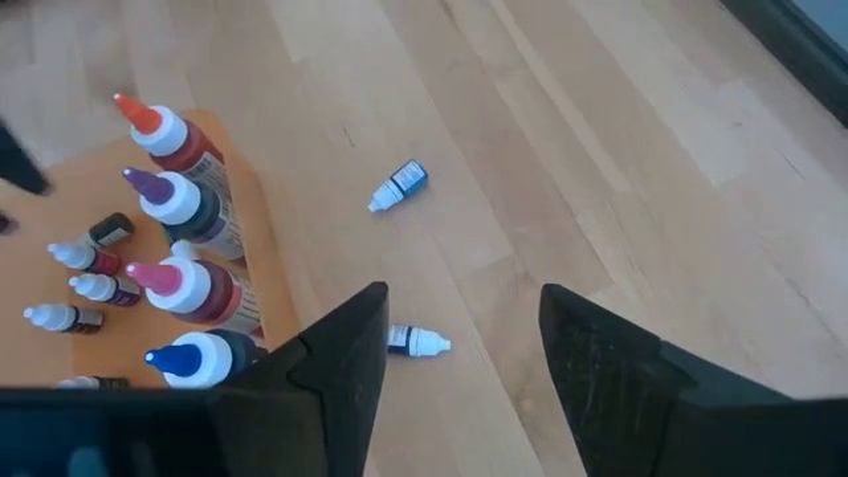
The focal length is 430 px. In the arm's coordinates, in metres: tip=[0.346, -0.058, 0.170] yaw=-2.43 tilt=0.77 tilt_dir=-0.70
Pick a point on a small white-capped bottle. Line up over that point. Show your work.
Small white-capped bottle: at (416, 342)
Where the gripper would land: (483, 375)
Gap right in the picture ≈ -0.040 m
Gap up in the picture ≈ 0.018 m
Picture right, in the arm's axes = (cos(yaw), sin(yaw)) = (cos(-2.43), sin(-2.43)) = (-0.757, -0.653)
Picture up, in the arm's axes = (-sin(yaw), cos(yaw)) = (0.653, -0.757)
Move = gap right * picture right + gap up * picture up = -0.040 * (-0.757, -0.653) + 0.018 * (0.653, -0.757) = (0.042, 0.012) m
New position = tip + move = (0.346, -0.058) + (0.042, 0.012) = (0.388, -0.046) m
Distance to move = sqrt(0.042^2 + 0.012^2) = 0.044 m
Lined up before the move (within 0.02 m)? 0.044 >= 0.02, so no
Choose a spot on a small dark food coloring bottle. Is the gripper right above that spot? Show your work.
Small dark food coloring bottle: at (113, 229)
Where the gripper would land: (483, 375)
Gap right in the picture ≈ -0.267 m
Gap up in the picture ≈ 0.102 m
Picture right, in the arm's axes = (cos(yaw), sin(yaw)) = (cos(-2.43), sin(-2.43)) = (-0.757, -0.653)
Picture up, in the arm's axes = (-sin(yaw), cos(yaw)) = (0.653, -0.757)
Move = gap right * picture right + gap up * picture up = -0.267 * (-0.757, -0.653) + 0.102 * (0.653, -0.757) = (0.269, 0.097) m
New position = tip + move = (0.346, -0.058) + (0.269, 0.097) = (0.615, 0.039) m
Distance to move = sqrt(0.269^2 + 0.097^2) = 0.286 m
Lined up (within 0.02 m)? 0.286 >= 0.02, so no
